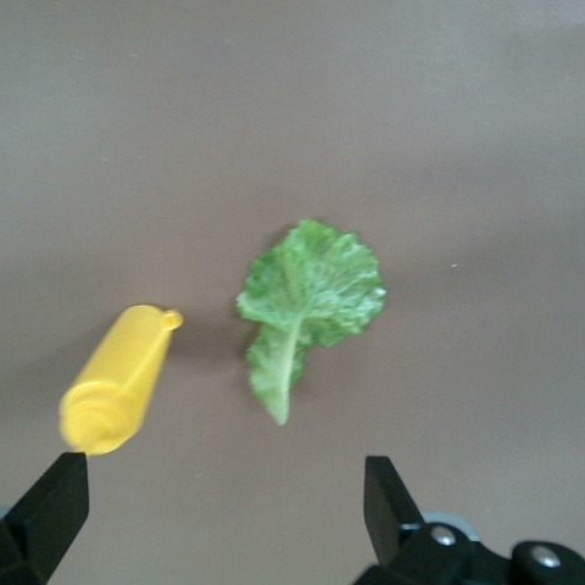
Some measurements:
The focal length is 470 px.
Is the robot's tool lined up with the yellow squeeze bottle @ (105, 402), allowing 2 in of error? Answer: No
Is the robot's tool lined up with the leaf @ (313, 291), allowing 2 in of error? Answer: No
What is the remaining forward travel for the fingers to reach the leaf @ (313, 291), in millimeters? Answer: 233
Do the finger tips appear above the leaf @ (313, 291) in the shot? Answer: No
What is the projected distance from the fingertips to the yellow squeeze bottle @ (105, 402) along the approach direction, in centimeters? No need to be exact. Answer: 11
